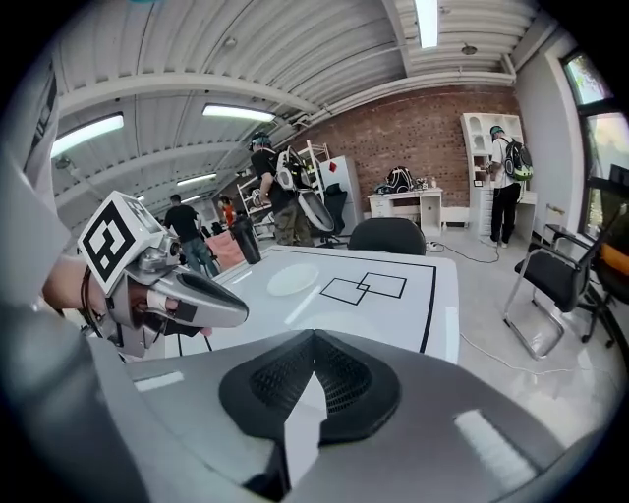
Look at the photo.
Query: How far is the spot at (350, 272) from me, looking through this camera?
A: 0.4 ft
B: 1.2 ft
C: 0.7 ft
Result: B
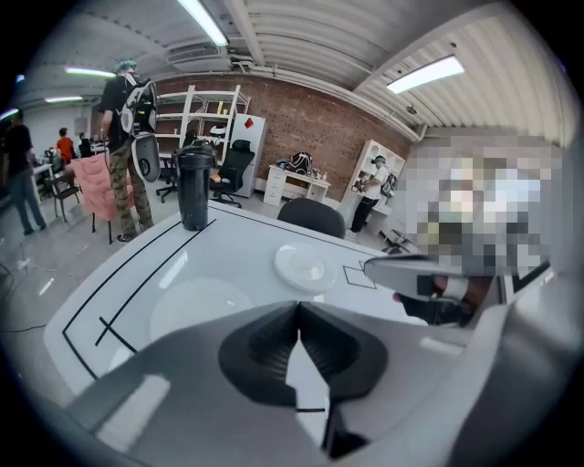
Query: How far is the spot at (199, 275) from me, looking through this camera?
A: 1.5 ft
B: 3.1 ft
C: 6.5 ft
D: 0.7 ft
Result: D
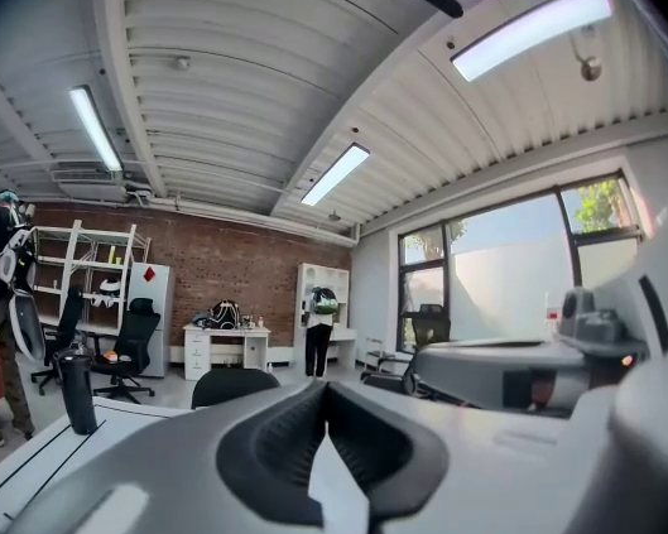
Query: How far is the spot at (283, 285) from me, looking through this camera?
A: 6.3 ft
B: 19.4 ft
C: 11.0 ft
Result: C
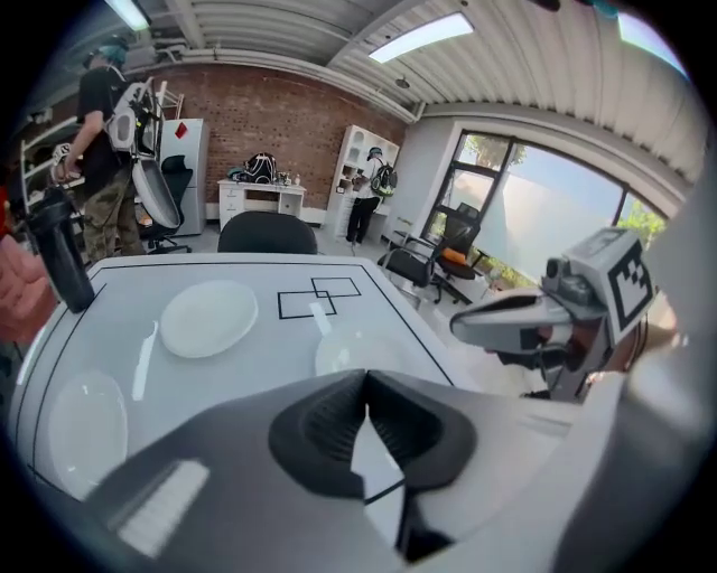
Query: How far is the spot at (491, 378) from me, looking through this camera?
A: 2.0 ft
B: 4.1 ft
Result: B
